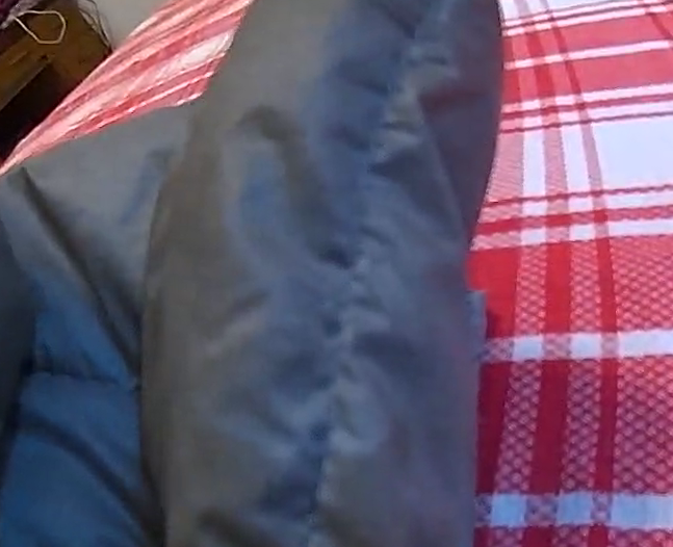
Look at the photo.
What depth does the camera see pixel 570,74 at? around 236 millimeters
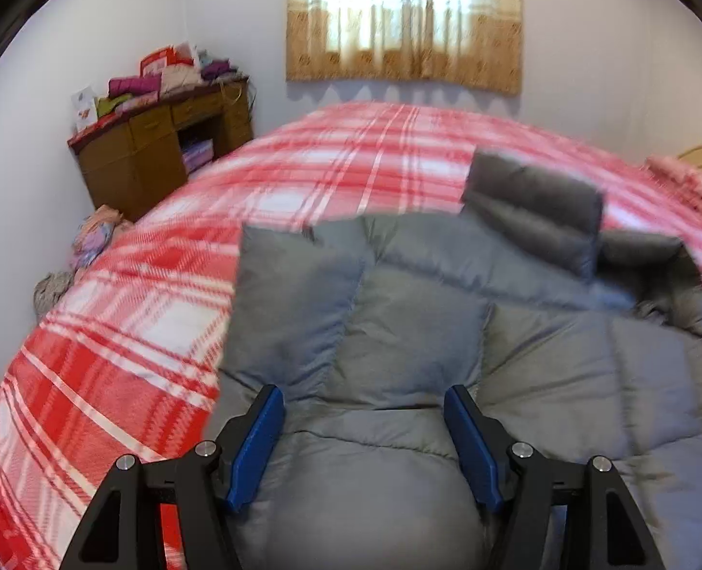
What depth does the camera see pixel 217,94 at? around 1438 millimeters
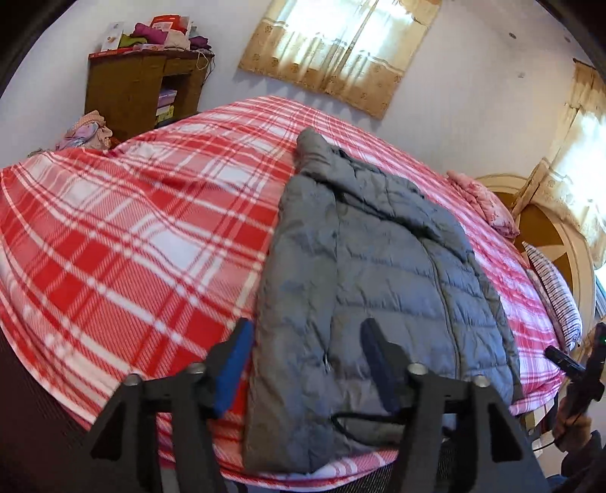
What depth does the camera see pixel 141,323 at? around 133 millimeters
